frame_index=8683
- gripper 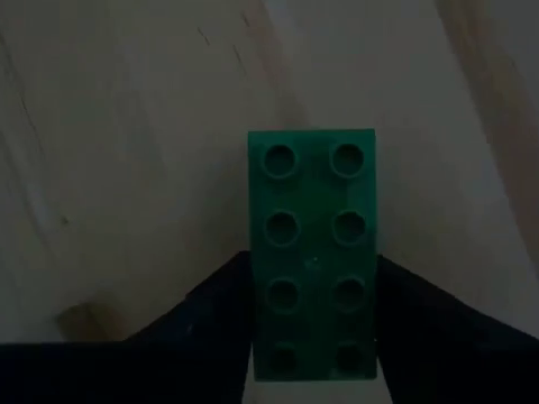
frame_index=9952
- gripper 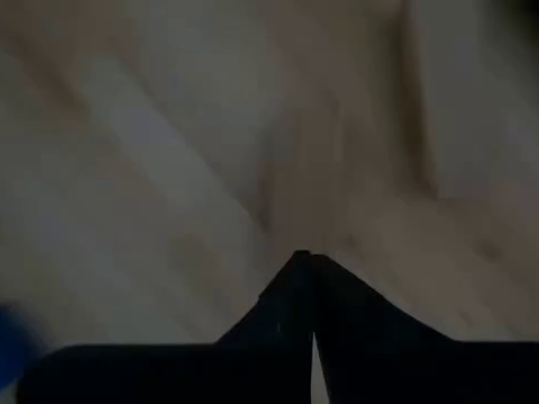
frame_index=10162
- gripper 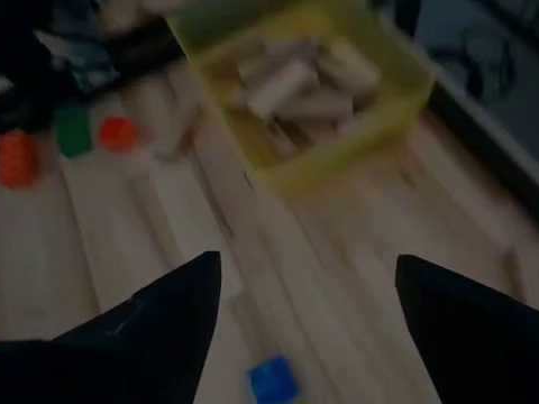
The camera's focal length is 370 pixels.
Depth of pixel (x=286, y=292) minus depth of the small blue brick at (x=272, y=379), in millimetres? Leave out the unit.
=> 46
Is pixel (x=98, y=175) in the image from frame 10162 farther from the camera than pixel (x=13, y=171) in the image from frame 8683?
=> Yes
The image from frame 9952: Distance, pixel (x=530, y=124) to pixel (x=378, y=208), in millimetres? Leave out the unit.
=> 67
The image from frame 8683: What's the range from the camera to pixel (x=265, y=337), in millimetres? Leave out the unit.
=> 89
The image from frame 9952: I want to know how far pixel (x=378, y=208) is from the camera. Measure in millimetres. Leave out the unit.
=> 148
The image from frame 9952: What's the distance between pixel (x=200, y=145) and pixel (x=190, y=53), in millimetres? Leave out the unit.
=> 37
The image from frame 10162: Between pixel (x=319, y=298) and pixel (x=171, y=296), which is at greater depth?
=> pixel (x=319, y=298)
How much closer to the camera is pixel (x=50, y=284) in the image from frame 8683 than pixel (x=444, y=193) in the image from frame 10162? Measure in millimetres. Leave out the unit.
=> 236
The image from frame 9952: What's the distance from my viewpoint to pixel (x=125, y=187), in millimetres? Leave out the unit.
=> 156
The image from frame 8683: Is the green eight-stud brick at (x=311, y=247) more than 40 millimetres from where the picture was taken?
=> Yes
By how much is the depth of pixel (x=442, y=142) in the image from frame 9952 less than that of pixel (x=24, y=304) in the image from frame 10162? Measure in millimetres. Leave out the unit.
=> 232
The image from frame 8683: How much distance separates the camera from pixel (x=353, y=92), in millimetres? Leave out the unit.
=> 95
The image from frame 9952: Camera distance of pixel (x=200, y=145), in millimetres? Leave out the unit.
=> 151
